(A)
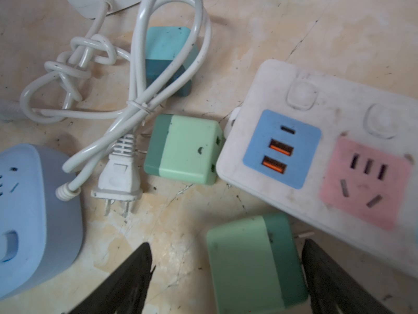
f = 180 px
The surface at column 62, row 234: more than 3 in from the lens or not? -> Yes.
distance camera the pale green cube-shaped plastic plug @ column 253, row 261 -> Roughly 3.6 in.
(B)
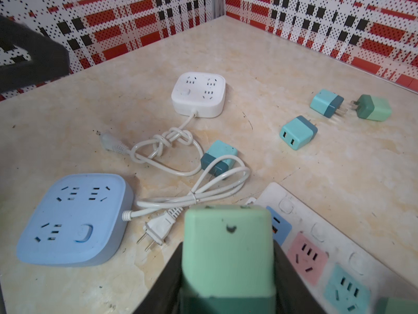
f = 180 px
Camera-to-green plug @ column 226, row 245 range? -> It's roughly 2.9 in from the lens.
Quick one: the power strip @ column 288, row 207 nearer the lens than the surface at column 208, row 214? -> No.
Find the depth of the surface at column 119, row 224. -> It's about 8.6 in away.
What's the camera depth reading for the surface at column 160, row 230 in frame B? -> 8.3 in or so.
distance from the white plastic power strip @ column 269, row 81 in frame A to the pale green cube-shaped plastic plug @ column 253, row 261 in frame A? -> The distance is about 3.8 in.
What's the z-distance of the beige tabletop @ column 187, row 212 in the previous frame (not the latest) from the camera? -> Its depth is about 5.2 in.
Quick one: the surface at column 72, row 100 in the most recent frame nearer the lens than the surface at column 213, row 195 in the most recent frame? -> No.
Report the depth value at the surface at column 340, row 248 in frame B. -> It's about 6.9 in away.
